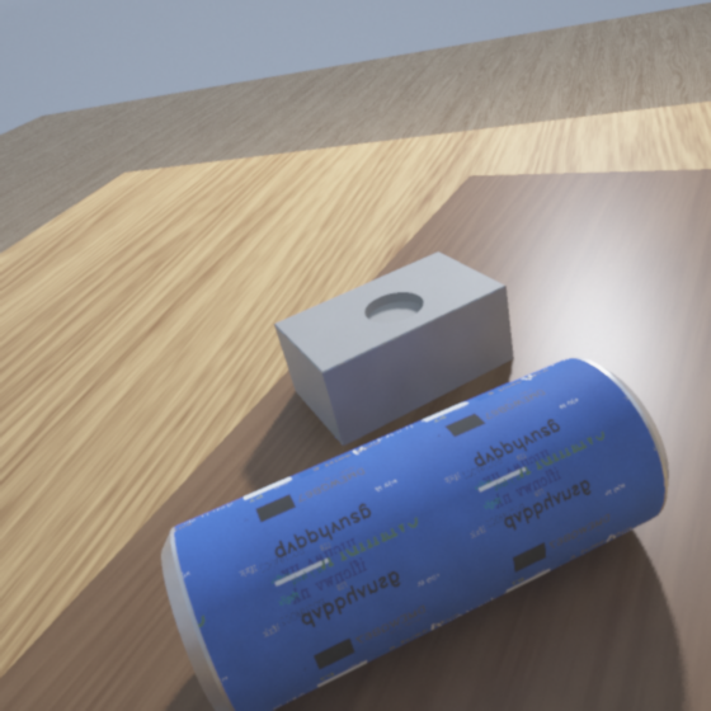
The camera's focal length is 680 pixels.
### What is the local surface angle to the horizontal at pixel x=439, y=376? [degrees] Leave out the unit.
90

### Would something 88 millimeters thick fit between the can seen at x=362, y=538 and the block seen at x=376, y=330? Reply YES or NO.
NO

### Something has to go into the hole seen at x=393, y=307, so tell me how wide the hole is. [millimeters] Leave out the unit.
25

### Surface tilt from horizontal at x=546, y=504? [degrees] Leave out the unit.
63

